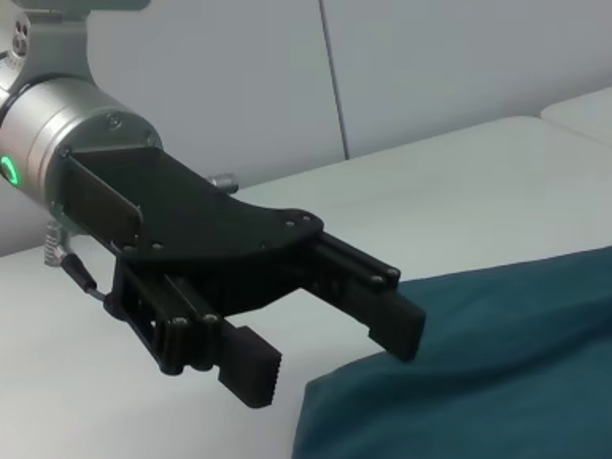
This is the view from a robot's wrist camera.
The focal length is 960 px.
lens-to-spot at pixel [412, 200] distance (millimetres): 751
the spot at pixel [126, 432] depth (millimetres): 522
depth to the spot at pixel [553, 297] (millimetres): 566
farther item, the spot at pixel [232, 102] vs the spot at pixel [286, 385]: spot at pixel [232, 102]
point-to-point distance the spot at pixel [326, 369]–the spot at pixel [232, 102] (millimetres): 358
